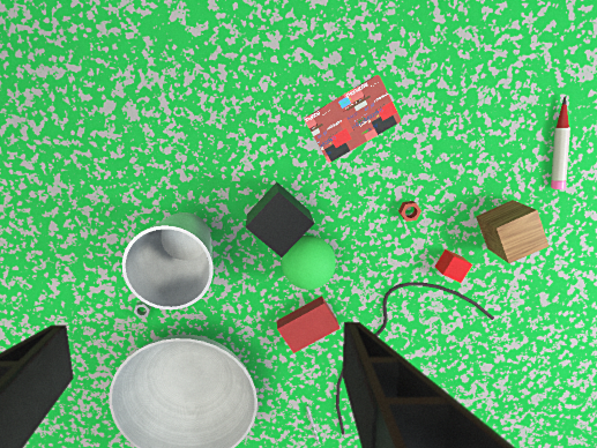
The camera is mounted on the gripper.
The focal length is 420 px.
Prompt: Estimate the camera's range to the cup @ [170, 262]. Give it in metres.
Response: 0.448 metres

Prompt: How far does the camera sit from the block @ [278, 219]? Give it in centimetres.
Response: 41.1 centimetres

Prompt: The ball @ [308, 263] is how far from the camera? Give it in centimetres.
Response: 41.9 centimetres

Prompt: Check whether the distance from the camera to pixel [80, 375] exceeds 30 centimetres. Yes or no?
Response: yes

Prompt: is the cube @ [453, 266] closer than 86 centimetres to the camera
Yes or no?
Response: yes

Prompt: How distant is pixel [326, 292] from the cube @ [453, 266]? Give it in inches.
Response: 5.5 inches

